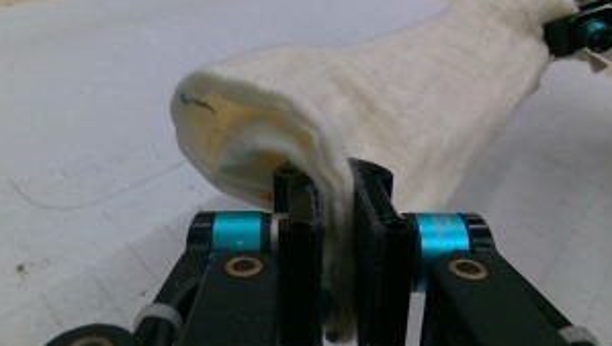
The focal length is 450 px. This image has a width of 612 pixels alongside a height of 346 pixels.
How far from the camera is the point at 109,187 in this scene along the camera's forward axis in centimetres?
22.1

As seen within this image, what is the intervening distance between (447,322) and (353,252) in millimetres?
30

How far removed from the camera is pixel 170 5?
0.387 meters

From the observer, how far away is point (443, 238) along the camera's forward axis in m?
0.082

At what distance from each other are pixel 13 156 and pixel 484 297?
0.241 meters

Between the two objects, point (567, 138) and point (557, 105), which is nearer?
point (567, 138)

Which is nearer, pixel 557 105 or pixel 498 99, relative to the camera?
pixel 498 99

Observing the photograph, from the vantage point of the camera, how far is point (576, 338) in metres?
0.063

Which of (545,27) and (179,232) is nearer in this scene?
(179,232)

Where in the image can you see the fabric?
(383, 105)

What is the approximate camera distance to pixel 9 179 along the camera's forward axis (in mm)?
213

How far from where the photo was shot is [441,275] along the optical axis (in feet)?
0.231

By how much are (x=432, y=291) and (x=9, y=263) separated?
18.3 cm

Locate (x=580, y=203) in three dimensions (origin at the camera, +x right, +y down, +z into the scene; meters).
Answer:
(0.170, 0.019, 0.282)

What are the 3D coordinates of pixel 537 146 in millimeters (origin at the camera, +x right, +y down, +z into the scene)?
(164, -19, 322)

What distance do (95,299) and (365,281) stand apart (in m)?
0.137

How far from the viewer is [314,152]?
101mm

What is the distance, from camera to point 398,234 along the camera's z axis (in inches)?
3.00
